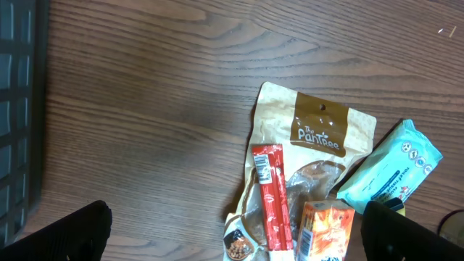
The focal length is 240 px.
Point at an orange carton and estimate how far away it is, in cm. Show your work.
Location: (326, 228)
Edges: (300, 227), (350, 235)
Span in the image = √((350 - 300)² + (235 - 227)²) = 51 px
True span ≈ 5.4 cm
Depth = focal length × true span / span in the image = 240 × 5.4 / 51 = 25.4 cm
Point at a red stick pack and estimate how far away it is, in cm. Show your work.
Location: (270, 196)
Edges: (261, 199), (286, 196)
Span in the image = √((286 - 261)² + (199 - 196)²) = 25 px
True span ≈ 2.7 cm
Depth = focal length × true span / span in the image = 240 × 2.7 / 25 = 25.9 cm
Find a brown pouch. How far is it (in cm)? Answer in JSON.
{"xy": [319, 138], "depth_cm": 26.8}
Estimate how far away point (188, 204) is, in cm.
29.4
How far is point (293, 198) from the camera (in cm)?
28.2
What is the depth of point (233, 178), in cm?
29.2
